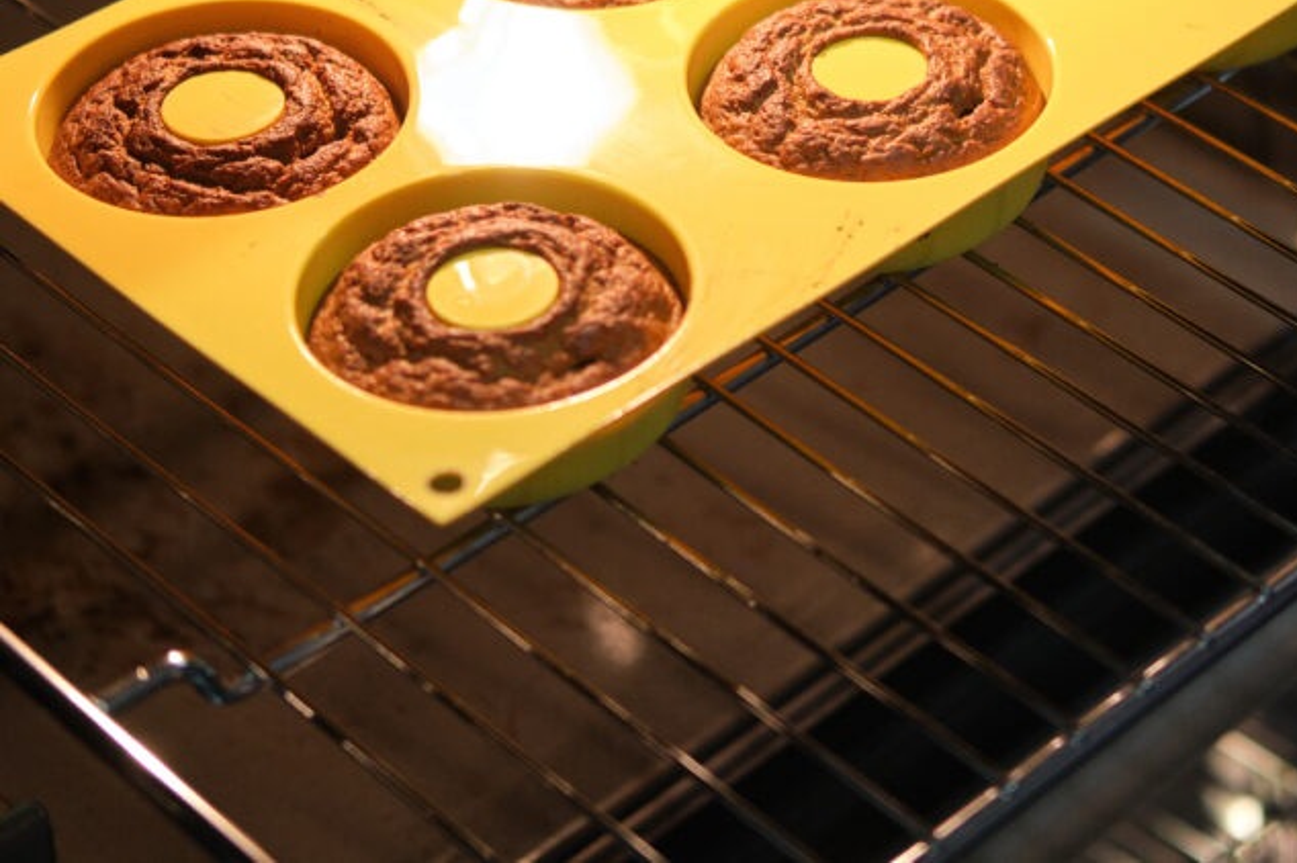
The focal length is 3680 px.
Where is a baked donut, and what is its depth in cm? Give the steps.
Pixel: (496, 358)
Endpoints: (307, 334), (676, 297)
Size in pixels = sqrt((676 - 307)^2 + (334 - 297)^2) = 371 px
Real size: about 7.0 cm
Depth = focal length * real size / size in pixels = 3680 * 7.0 / 371 = 69.4 cm
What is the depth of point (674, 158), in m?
0.72
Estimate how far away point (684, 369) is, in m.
0.68
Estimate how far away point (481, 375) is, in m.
0.69
